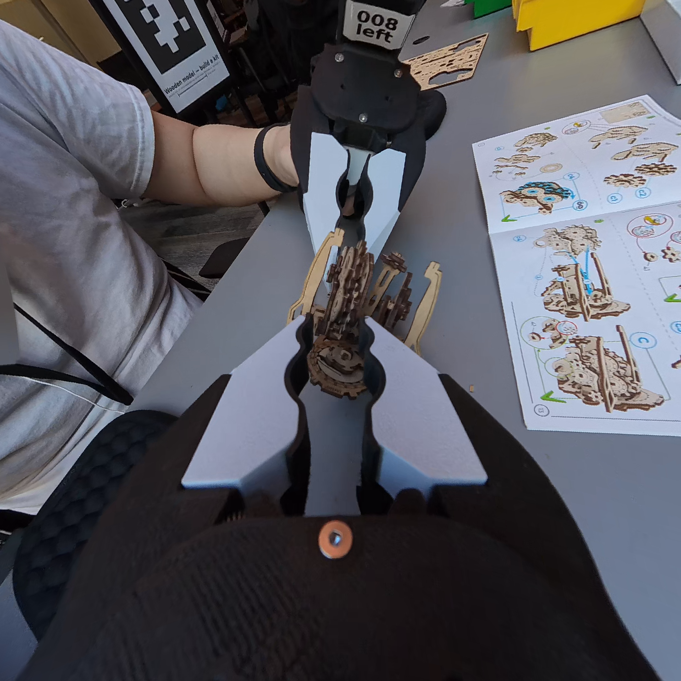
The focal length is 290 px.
The range offset of the spot at pixel (645, 549) beyond the spot at pixel (237, 632) is 6.9cm.
The spot at pixel (70, 371) is more remote from the camera than the grey table @ (568, 490) by 15.9cm.
The wooden gear model @ (342, 331) appears at a camera distance of 15.2cm.
In camera coordinates, the spot at pixel (453, 612) has a depth of 4.2cm.
